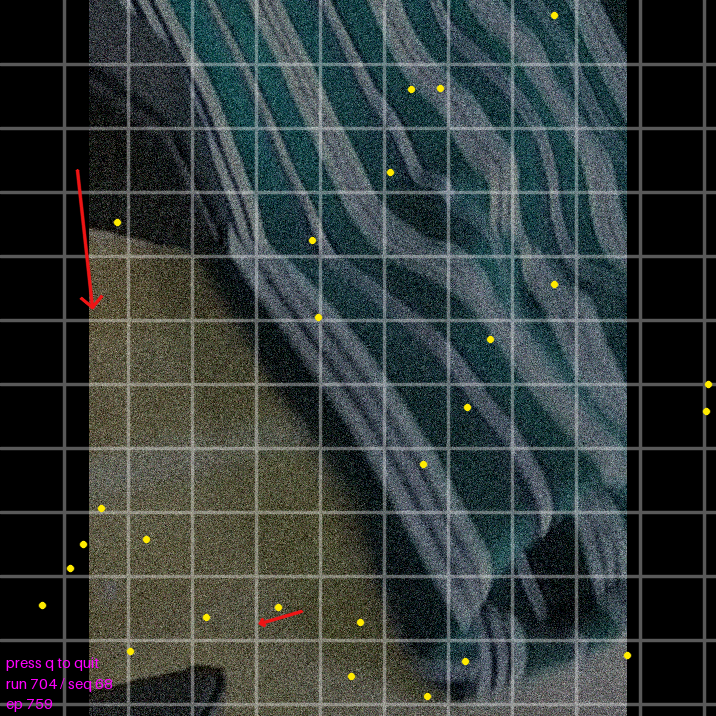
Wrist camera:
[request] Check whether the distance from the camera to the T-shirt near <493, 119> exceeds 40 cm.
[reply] No.
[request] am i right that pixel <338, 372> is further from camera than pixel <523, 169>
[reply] No.
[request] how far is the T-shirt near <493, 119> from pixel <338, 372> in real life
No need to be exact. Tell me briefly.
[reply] Estimated: 9 cm.
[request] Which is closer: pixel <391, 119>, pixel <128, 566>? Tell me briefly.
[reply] Closer: pixel <128, 566>
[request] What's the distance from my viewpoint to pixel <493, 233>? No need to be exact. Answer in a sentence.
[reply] That's 17 cm.
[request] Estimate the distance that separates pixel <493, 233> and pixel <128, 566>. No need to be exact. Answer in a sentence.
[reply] It comes to 11 cm.
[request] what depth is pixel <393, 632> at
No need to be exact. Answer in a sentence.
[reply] It's about 13 cm away.
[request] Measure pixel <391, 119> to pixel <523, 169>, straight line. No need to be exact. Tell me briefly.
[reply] Roughly 4 cm in a straight line.
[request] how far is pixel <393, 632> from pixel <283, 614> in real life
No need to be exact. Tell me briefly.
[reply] About 2 cm.
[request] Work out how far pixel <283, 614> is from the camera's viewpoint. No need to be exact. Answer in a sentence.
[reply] It's about 13 cm away.
